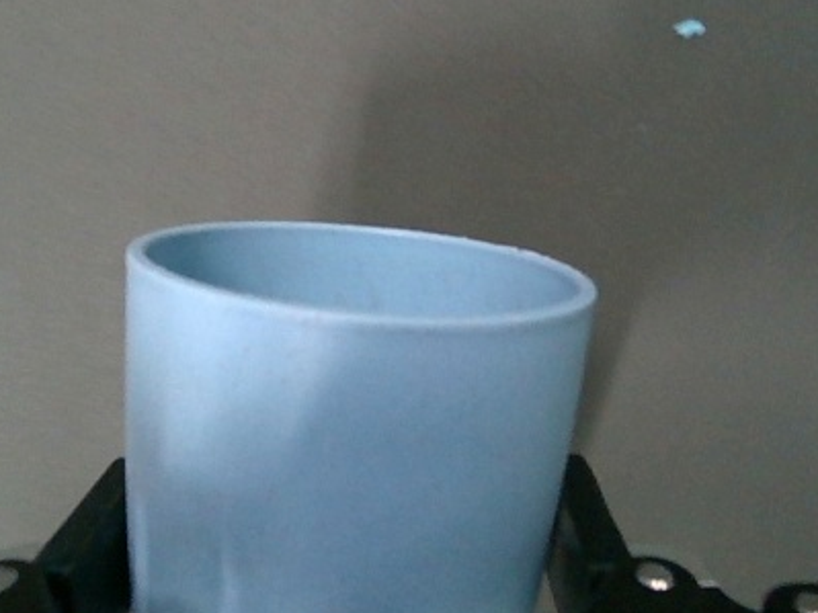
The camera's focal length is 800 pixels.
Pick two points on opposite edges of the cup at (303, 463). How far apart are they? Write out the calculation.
Actual size ≈ 6.9 cm
Edges: (128, 463), (562, 463)
Size in pixels = 562 - 128 = 434 px
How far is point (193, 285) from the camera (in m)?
0.105
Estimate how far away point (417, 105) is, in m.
0.221
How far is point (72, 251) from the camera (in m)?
0.231
